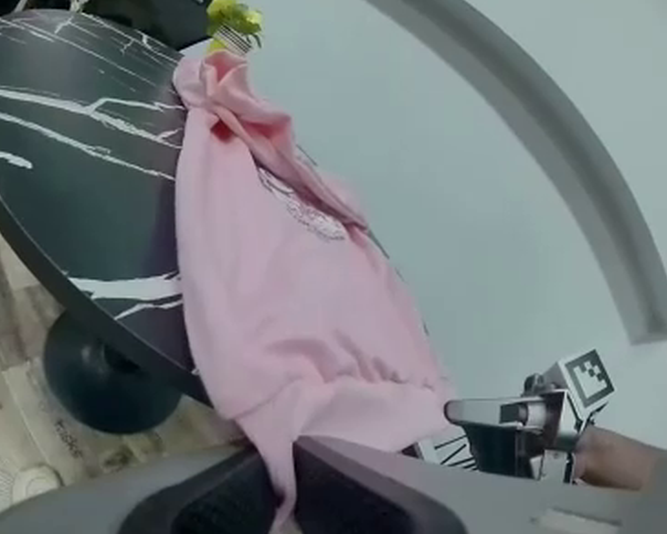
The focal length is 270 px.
Estimate depth: the spot at (x=37, y=260).
Options: 6.2 centimeters | 2.8 centimeters | 13.5 centimeters | 1.3 centimeters
-> 6.2 centimeters
Next: the spot at (x=161, y=156) or the spot at (x=147, y=88), which is closer to the camera?
Options: the spot at (x=161, y=156) | the spot at (x=147, y=88)
-> the spot at (x=161, y=156)
What depth does the camera see the spot at (x=232, y=96) at?
Options: 24.3 centimeters | 12.2 centimeters | 17.3 centimeters
-> 24.3 centimeters
Who is nearer to the camera, the spot at (x=176, y=191) or the spot at (x=432, y=79)?
Options: the spot at (x=176, y=191) | the spot at (x=432, y=79)
-> the spot at (x=176, y=191)
Tell me the distance from the viewpoint to the spot at (x=477, y=105).
Options: 189.5 centimeters | 92.1 centimeters | 44.8 centimeters | 389.9 centimeters
-> 92.1 centimeters
Estimate the true distance between the spot at (x=232, y=96) and the spot at (x=432, y=79).
Options: 100.0 centimeters | 53.8 centimeters
-> 100.0 centimeters
